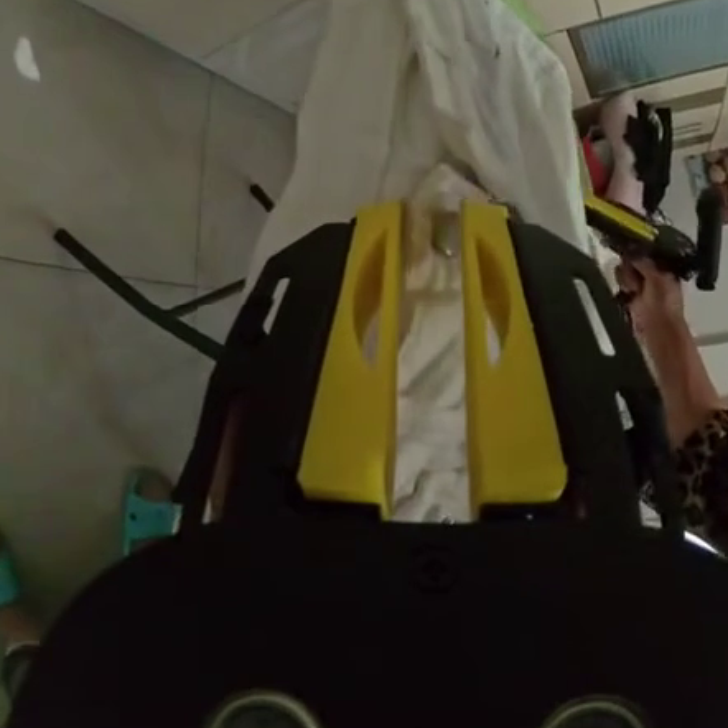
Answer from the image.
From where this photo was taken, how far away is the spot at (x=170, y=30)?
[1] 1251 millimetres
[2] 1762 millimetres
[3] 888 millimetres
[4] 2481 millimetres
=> 3
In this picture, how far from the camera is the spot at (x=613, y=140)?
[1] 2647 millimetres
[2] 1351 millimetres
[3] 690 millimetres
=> 2
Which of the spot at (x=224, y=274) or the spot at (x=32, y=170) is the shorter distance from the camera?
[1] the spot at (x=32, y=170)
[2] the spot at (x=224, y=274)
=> 1
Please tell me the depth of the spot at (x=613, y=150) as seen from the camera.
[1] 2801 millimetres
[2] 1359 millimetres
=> 2
